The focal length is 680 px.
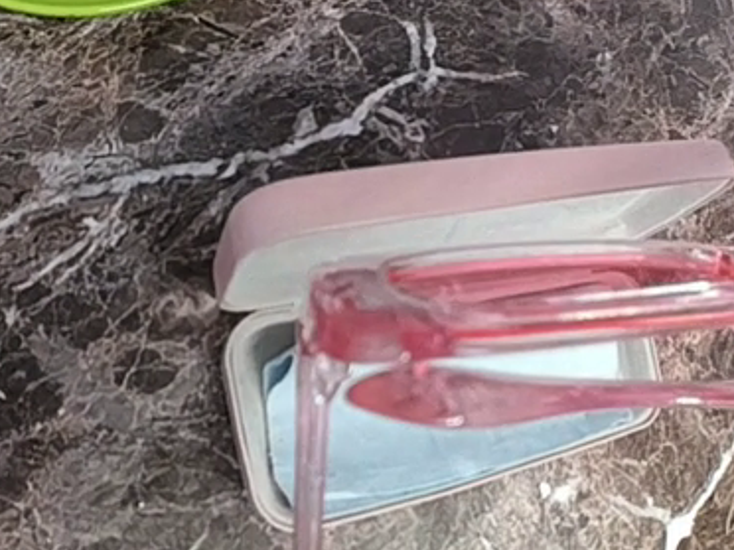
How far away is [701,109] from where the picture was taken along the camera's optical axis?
1.043ft

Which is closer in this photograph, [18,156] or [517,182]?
[517,182]

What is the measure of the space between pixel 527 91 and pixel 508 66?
14 mm

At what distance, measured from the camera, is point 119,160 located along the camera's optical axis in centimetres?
21.3

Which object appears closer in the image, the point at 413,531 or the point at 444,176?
the point at 444,176

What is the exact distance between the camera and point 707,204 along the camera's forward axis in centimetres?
30.3

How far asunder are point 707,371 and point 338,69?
0.207 m

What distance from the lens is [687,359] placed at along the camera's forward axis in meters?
0.277

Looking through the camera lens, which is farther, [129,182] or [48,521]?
[129,182]

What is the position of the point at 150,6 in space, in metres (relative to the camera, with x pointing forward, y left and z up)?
(0.228, 0.078, 0.100)

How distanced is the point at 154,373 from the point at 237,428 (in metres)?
0.033

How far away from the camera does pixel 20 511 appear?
0.587 ft

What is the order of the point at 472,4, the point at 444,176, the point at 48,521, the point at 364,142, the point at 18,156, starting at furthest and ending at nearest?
the point at 472,4 > the point at 364,142 > the point at 18,156 > the point at 48,521 > the point at 444,176

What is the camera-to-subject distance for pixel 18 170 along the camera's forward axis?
20.0cm

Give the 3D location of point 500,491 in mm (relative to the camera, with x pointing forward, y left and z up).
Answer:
(234, -49, -78)

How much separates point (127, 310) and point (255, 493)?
70mm

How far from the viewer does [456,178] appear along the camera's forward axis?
159 millimetres

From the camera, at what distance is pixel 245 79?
23.5cm

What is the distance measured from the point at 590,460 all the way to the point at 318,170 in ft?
0.498

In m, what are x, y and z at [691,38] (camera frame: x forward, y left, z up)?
(0.330, -0.181, 0.128)

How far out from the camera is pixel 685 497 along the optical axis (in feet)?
0.862

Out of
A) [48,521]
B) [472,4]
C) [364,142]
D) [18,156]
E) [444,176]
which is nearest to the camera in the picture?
[444,176]

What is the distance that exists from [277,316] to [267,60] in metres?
0.098
